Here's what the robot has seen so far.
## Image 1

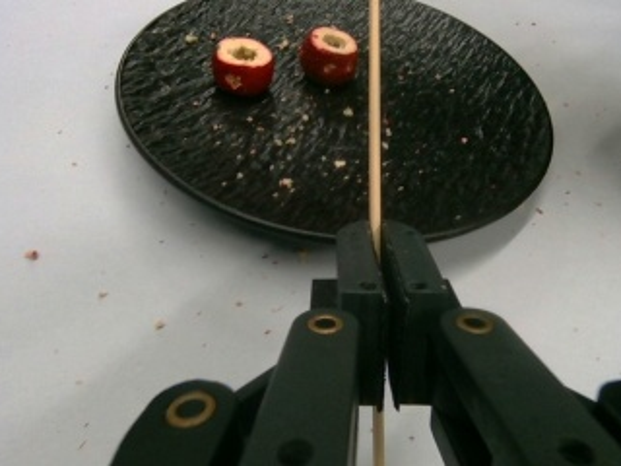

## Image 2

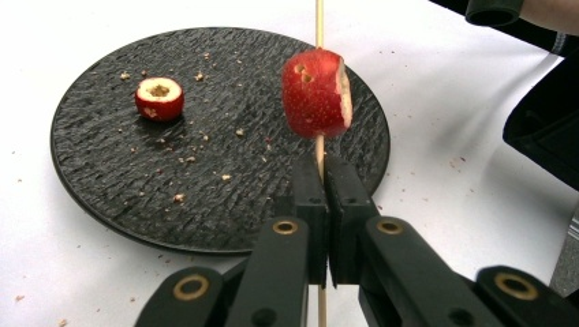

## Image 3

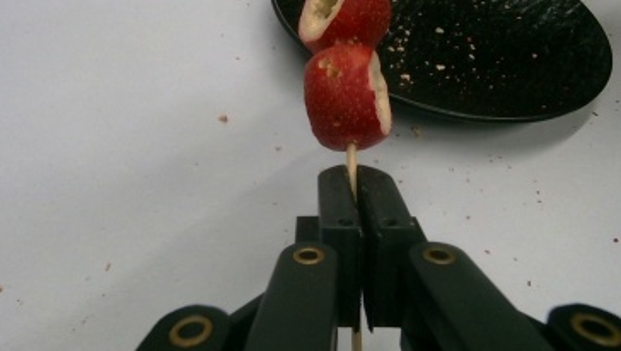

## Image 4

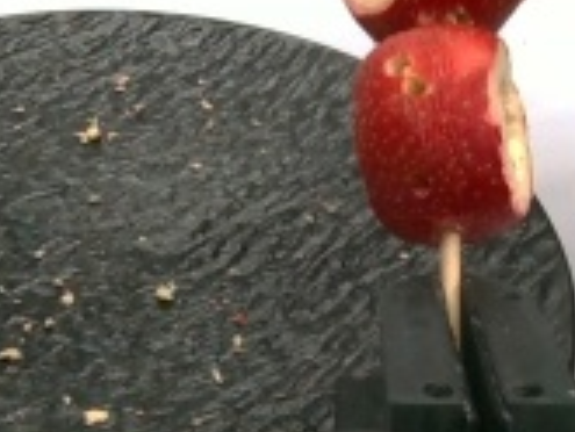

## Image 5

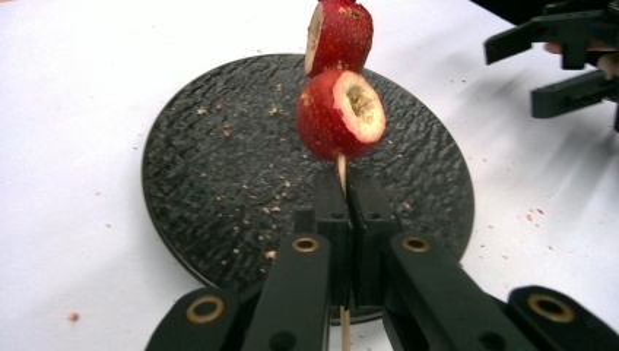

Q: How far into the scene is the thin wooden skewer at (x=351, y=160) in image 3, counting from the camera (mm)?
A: 99
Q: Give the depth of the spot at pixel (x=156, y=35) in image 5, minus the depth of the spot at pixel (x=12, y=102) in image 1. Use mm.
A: 76
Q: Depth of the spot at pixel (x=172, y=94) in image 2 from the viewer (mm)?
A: 188
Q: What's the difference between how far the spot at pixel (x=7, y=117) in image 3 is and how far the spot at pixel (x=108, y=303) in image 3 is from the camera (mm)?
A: 43
